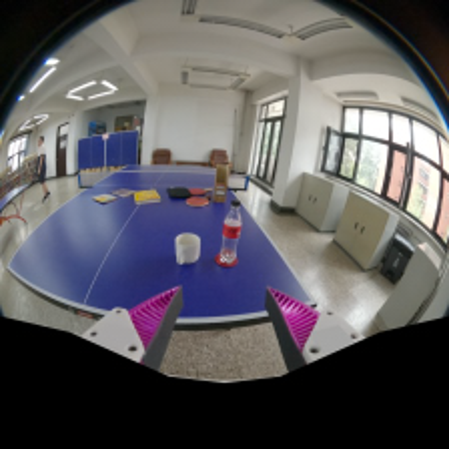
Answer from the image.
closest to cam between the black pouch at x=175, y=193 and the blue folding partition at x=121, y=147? black pouch
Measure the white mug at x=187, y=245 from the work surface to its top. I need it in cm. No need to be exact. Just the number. 9
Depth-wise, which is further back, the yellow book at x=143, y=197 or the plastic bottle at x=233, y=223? yellow book
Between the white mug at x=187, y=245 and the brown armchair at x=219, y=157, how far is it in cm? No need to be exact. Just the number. 609
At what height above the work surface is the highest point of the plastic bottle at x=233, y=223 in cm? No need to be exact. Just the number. 22
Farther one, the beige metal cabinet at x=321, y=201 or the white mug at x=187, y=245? beige metal cabinet
